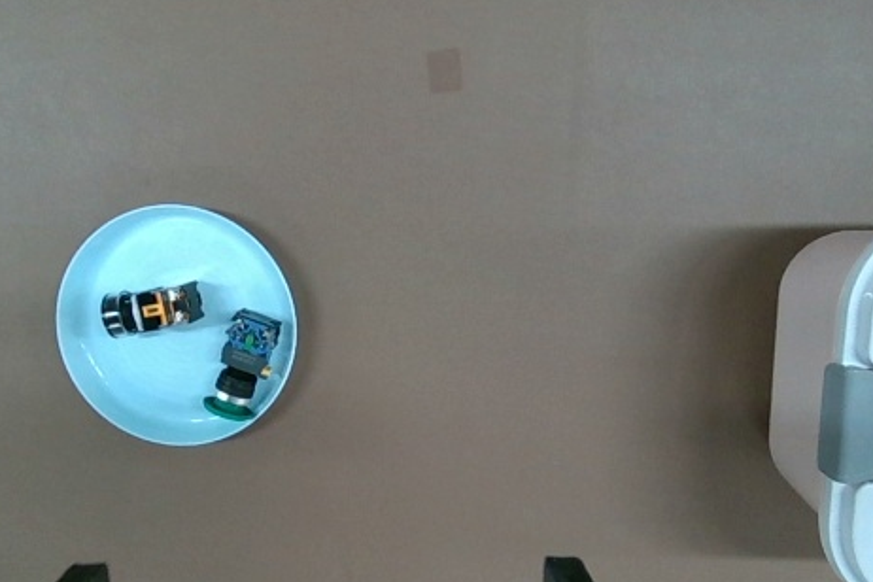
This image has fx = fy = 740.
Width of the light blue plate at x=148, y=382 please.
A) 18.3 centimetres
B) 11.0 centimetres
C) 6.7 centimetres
A)
